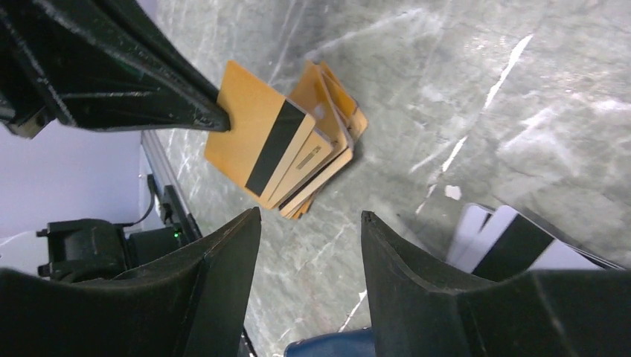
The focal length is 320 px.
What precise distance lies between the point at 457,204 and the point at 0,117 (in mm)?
215

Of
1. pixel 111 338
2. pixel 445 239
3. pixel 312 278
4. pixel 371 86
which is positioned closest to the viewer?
pixel 111 338

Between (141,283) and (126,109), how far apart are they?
15.3 cm

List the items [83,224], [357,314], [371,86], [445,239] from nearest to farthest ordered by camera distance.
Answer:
1. [445,239]
2. [371,86]
3. [357,314]
4. [83,224]

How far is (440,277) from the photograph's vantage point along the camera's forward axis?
7.3 cm

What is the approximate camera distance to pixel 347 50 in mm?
174

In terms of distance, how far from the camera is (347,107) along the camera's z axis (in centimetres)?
17.5

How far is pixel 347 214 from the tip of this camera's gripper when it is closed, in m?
0.043

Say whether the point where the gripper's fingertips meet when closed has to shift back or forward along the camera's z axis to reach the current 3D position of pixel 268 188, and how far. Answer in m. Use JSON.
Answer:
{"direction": "forward", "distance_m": 0.060}

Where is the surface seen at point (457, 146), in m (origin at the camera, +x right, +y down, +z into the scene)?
(0.055, -0.013, 0.131)

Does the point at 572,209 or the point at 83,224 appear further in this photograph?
the point at 83,224

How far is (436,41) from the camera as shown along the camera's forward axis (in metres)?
0.134

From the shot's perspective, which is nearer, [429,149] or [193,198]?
[429,149]

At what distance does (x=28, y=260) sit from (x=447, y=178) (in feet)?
1.286

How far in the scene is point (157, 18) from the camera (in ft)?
1.526

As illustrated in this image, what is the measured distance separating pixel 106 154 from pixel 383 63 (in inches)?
24.66

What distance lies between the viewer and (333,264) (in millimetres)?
201

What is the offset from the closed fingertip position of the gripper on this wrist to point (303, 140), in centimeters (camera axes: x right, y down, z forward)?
(-0.4, -3.9, 2.7)

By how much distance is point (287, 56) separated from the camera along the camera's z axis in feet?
0.719

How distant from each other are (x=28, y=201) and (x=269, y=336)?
573mm

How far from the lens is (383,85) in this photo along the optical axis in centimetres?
15.8

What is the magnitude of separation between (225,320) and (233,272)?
0.014 m

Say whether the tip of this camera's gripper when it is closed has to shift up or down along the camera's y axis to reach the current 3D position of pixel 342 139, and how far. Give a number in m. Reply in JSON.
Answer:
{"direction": "up", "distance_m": 0.038}

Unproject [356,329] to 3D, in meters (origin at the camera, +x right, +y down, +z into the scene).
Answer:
(0.021, 0.090, 0.190)

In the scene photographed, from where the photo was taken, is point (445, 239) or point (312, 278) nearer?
point (445, 239)

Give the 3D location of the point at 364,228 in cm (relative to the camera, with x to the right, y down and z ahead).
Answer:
(1.7, 2.0, 12.8)

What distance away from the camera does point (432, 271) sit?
7.7 cm
